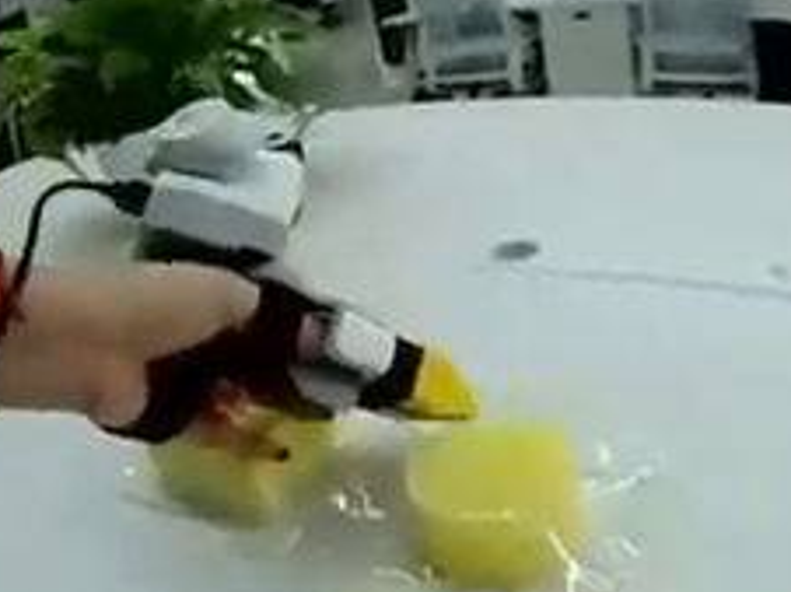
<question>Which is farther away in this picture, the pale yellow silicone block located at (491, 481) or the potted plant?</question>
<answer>The potted plant.</answer>
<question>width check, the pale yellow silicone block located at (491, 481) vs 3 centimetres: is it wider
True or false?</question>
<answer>True.</answer>
